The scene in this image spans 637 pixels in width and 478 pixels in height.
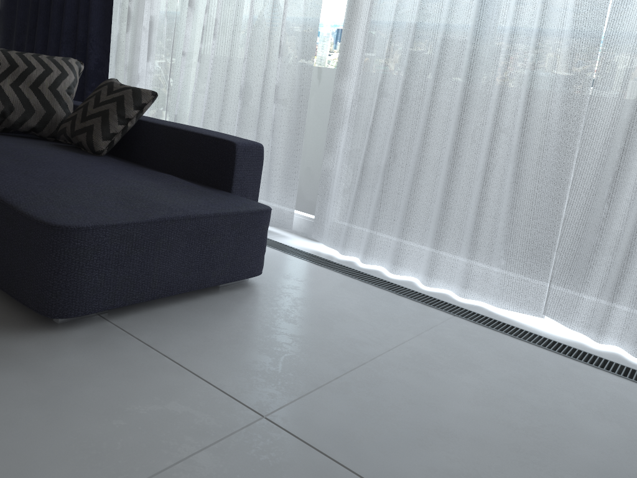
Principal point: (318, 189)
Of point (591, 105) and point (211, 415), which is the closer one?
point (211, 415)

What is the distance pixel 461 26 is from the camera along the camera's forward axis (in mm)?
2252

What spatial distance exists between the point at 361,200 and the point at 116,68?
7.09ft

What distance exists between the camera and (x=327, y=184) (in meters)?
2.66

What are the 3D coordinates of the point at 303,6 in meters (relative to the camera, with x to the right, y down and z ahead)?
(-0.08, -0.93, 2.80)

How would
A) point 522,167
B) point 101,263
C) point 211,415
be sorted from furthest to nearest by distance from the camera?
point 522,167
point 101,263
point 211,415

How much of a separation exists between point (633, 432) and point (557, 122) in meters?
1.07

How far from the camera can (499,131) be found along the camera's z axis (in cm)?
214

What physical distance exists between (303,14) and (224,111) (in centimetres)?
73

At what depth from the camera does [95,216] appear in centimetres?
153

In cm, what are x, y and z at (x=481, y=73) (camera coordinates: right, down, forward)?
(65, -46, 217)

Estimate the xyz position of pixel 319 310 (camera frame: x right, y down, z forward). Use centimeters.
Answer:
(0, 41, 189)

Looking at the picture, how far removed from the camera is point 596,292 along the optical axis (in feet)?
6.45

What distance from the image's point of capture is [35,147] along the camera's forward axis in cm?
226

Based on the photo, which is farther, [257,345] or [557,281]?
[557,281]

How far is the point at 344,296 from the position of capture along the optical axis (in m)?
2.07

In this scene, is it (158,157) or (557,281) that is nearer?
(557,281)

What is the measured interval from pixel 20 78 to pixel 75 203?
1.42 m

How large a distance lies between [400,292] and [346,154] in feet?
2.27

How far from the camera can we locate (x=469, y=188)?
7.38ft

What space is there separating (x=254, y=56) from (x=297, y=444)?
7.34 ft

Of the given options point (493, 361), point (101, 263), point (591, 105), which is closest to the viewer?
point (101, 263)

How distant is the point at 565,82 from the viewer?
199 cm
